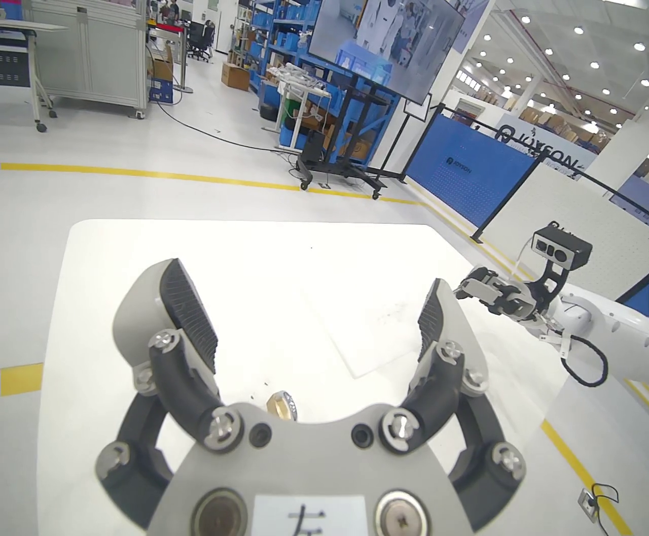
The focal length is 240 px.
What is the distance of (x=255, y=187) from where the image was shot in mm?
2009

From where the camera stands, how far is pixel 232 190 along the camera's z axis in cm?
185.4

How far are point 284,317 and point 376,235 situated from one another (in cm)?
41.2

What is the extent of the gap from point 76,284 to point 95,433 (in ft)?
0.62

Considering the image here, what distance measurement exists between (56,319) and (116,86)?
2.74 m

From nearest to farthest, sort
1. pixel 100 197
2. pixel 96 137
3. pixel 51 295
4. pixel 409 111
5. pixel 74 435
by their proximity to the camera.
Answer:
pixel 74 435 < pixel 51 295 < pixel 100 197 < pixel 96 137 < pixel 409 111

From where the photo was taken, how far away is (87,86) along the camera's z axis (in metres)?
1.84

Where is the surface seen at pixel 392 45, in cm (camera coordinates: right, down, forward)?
(62.5, -182.2, 185.7)

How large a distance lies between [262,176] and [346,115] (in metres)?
1.05

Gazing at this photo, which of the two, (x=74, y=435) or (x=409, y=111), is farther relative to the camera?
(x=409, y=111)

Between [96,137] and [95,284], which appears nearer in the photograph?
[95,284]

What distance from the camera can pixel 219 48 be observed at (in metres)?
5.17

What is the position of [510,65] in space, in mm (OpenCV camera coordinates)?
(3732, -3904, 4195)

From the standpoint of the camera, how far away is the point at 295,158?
106.76 inches

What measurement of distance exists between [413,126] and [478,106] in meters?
1.27

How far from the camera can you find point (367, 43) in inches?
70.11

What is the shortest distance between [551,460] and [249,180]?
8.581 ft

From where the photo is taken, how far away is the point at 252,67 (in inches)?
163.50

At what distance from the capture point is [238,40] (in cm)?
450.8

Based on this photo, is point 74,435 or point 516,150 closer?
point 74,435

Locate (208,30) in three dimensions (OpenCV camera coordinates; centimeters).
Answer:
(-215.0, -485.7, 455.2)

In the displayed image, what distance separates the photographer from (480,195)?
2.94 meters

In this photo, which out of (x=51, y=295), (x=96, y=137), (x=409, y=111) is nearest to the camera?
(x=51, y=295)
